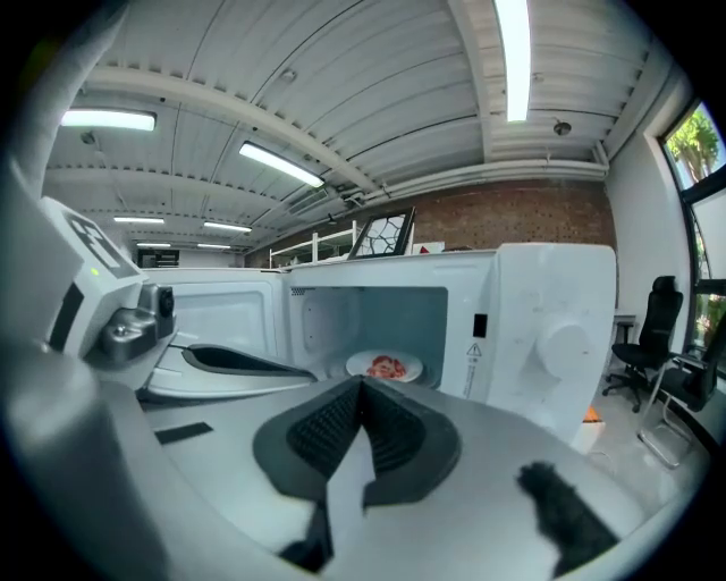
[request] Ranking the spot at pixel (321,255) and the spot at pixel (442,225) by distance from the camera, which comes out farther?
[reply] spot at pixel (321,255)
[request] Judge whether the spot at pixel (211,276) lies more than 0.5 m away from the camera.
[reply] nope
[request] Calculate the distance from the spot at pixel (484,190) to the spot at pixel (442,225). In m, please. Just the number.
[reply] 0.91
[request] Estimate how far from the lens the spot at pixel (374,169) is. In m, please. Just the number.
[reply] 2.47
